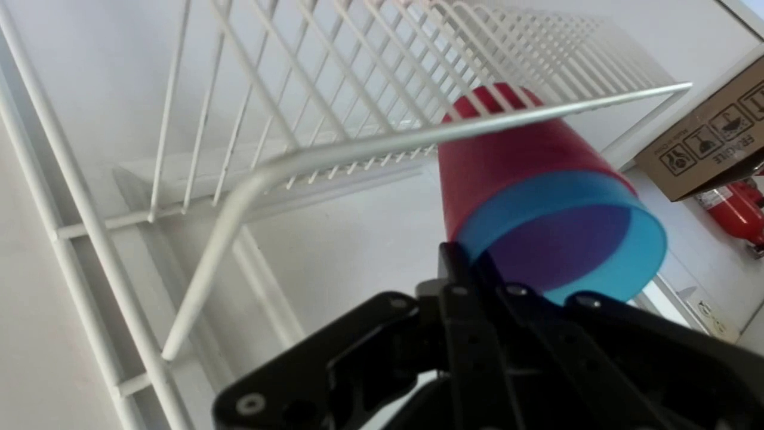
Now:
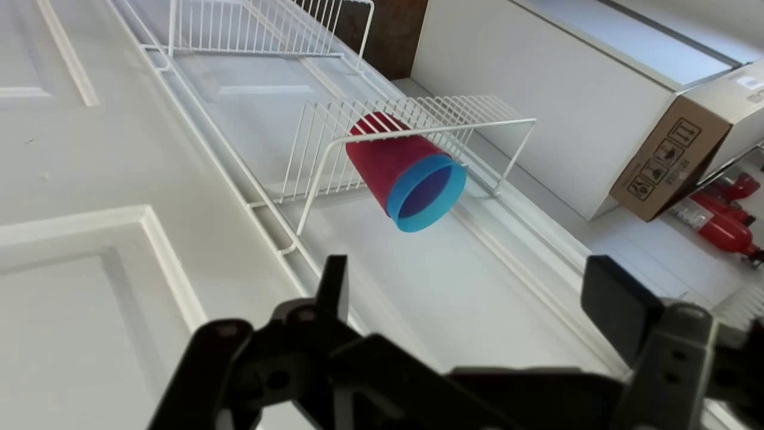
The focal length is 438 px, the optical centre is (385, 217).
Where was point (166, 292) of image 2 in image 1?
out of view
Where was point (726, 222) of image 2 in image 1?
[742, 203]
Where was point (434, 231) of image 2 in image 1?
hidden
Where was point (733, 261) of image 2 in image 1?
[737, 248]
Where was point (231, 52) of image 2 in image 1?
out of view
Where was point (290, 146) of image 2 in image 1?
[202, 65]
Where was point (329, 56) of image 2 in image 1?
out of view
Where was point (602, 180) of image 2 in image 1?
[630, 141]
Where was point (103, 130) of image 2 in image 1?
out of view
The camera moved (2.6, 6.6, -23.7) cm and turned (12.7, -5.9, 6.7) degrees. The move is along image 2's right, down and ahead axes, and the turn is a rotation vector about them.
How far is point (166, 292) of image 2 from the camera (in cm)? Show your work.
Match in image 1: out of view, so can't triangulate
Depth ≈ 32.9 cm
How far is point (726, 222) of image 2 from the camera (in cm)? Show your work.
Match in image 1: (742, 203)
Lens distortion: small
Without the rotation = (742, 203) rotated by (-12.7, 5.9, -6.7) degrees = (829, 255)
Disparity in x = 829 - 726 = 103 px
Pixels from centre = 829 - 385 = 444 px
Depth = (focal length · move right - pixels from centre · move ahead) / disparity = (438 · 2.6 - 444 · (-23.7)) / 103 = (1138.8 - (-10522.8)) / 103 = 11661.6 / 103 = 113.2 cm
